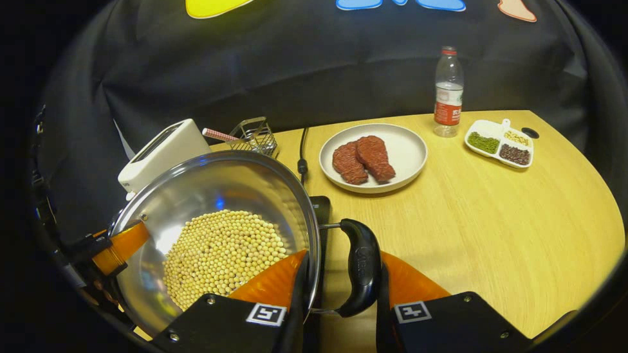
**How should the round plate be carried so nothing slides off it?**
Keep it level and move slowly.

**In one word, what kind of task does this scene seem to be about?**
Cooking

**Farther one, pixel [374, 22] or pixel [207, 110]?**
pixel [207, 110]

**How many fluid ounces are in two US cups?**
Two US cups equal 16 US fluid ounces.

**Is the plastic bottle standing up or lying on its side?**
The bottle is standing upright on the table.

**Am I right that the pot at pixel [212, 189] is closer to the camera than pixel [356, 130], or not? Return a boolean.**
true

**I need to know: is pixel [368, 11] nearer the camera than pixel [392, 228] is? Return a boolean.**
false

